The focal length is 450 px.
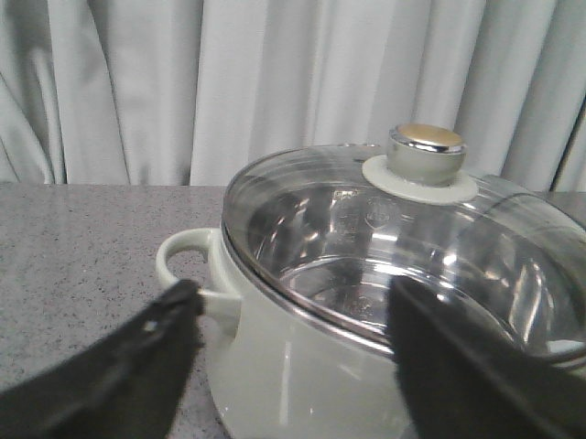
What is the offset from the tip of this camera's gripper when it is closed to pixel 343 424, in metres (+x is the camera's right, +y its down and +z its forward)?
(0.023, 0.068, 0.089)

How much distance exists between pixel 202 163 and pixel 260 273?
0.443 meters

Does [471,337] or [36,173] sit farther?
[36,173]

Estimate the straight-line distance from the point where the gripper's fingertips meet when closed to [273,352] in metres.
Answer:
0.113

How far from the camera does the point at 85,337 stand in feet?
1.218

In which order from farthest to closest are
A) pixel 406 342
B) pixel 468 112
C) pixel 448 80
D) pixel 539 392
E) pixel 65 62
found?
pixel 468 112 > pixel 448 80 > pixel 65 62 > pixel 406 342 > pixel 539 392

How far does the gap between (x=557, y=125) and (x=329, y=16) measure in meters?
0.430

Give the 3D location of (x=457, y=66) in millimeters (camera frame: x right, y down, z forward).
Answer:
(235, -194, 652)

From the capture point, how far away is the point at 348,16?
0.593 meters

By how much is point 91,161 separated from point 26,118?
92 mm

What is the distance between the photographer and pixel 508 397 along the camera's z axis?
6.0cm

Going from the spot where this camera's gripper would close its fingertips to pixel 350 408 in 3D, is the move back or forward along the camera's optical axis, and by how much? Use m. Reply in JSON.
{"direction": "forward", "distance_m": 0.085}

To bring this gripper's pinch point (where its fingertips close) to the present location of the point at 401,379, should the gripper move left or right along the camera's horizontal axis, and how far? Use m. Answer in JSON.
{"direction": "right", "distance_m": 0.023}

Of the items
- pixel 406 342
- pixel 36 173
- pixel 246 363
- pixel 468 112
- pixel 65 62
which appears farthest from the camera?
pixel 468 112

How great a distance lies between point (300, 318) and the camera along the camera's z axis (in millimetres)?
208

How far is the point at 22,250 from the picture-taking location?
1.548 ft

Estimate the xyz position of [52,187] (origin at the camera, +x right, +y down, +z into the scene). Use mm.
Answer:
(-321, -19, 607)

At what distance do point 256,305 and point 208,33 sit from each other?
441 mm

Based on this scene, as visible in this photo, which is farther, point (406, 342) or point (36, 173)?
point (36, 173)

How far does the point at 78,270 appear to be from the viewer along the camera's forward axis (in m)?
0.450

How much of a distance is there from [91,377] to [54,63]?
22.60 inches

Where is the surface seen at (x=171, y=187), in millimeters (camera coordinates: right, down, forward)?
(-174, -19, 645)

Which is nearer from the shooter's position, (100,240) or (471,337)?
(471,337)

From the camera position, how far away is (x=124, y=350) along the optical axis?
77mm

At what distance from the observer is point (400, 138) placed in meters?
0.257

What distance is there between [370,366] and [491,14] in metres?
0.639

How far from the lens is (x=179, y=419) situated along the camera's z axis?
83mm
